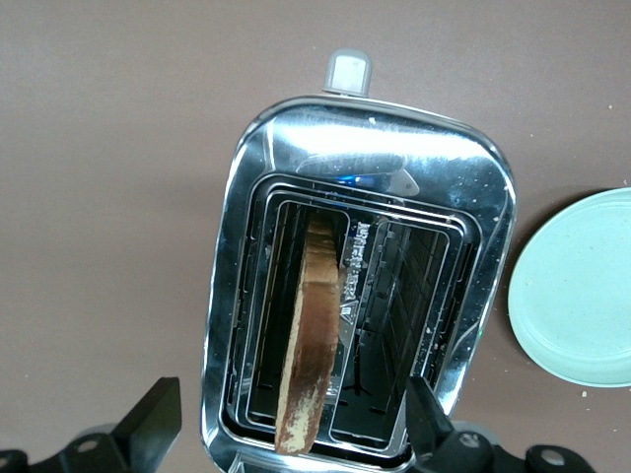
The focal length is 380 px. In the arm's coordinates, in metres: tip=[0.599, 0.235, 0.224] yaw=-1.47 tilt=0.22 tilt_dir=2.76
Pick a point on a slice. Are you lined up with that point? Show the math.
Slice: at (310, 357)
Spot straight below the gripper: (296, 379)
Error right in the picture ≈ 0.006 m
Error up in the picture ≈ 0.010 m
Picture right, in the arm's axes = (cos(yaw), sin(yaw)) = (cos(-1.47), sin(-1.47)) = (0.101, -0.995)
Picture up, in the arm's axes = (-sin(yaw), cos(yaw)) = (0.995, 0.101)
Move = error right * picture right + error up * picture up = 0.006 * (0.101, -0.995) + 0.010 * (0.995, 0.101) = (0.011, -0.005) m
New position = tip + move = (0.599, 0.235) + (0.011, -0.005) = (0.610, 0.230) m
Distance to move = sqrt(0.011^2 + (-0.005)^2) = 0.012 m
Lined up (within 0.02 m)? 0.012 < 0.02, so yes
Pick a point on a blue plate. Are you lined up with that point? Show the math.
Blue plate: at (570, 281)
Spot straight below the gripper: (296, 379)
Error right in the picture ≈ 0.234 m
Error up in the picture ≈ -0.040 m (measured parallel to the ground, though from here the point appears above the landing spot)
Picture right, in the arm's axes = (cos(yaw), sin(yaw)) = (cos(-1.47), sin(-1.47)) = (0.101, -0.995)
Picture up, in the arm's axes = (-sin(yaw), cos(yaw)) = (0.995, 0.101)
Move = error right * picture right + error up * picture up = 0.234 * (0.101, -0.995) + (-0.040) * (0.995, 0.101) = (-0.016, -0.237) m
New position = tip + move = (0.599, 0.235) + (-0.016, -0.237) = (0.583, -0.002) m
Distance to move = sqrt((-0.016)^2 + (-0.237)^2) = 0.238 m
Lined up (within 0.02 m)? 0.238 >= 0.02, so no
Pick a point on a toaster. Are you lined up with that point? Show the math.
Toaster: at (412, 189)
Spot straight below the gripper: (296, 379)
Error right in the picture ≈ 0.052 m
Error up in the picture ≈ 0.077 m
Picture right, in the arm's axes = (cos(yaw), sin(yaw)) = (cos(-1.47), sin(-1.47)) = (0.101, -0.995)
Picture up, in the arm's axes = (-sin(yaw), cos(yaw)) = (0.995, 0.101)
Move = error right * picture right + error up * picture up = 0.052 * (0.101, -0.995) + 0.077 * (0.995, 0.101) = (0.082, -0.044) m
New position = tip + move = (0.599, 0.235) + (0.082, -0.044) = (0.681, 0.191) m
Distance to move = sqrt(0.082^2 + (-0.044)^2) = 0.093 m
Lined up (within 0.02 m)? 0.093 >= 0.02, so no
